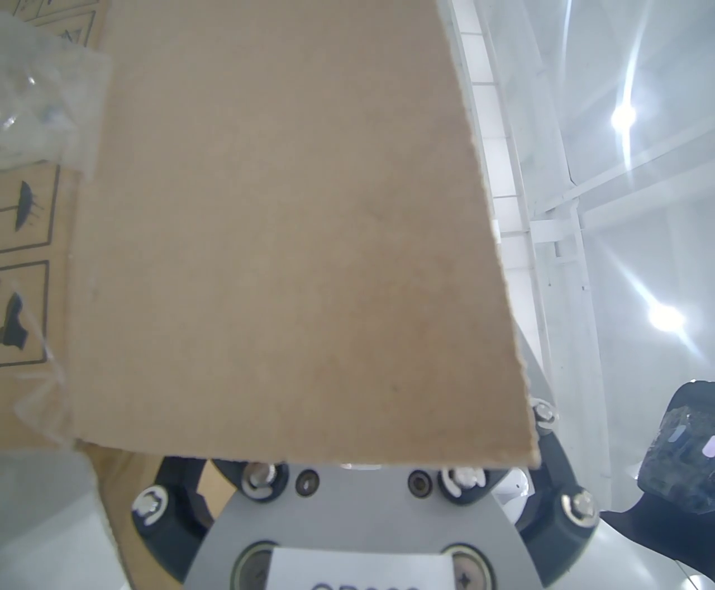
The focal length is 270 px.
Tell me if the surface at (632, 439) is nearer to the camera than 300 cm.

Nope.

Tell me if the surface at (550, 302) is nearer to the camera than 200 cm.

Nope.

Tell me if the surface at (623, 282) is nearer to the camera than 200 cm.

Nope.

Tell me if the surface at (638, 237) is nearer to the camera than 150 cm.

Nope.

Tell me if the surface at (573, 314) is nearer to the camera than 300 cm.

Nope.

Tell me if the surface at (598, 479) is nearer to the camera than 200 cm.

Nope.

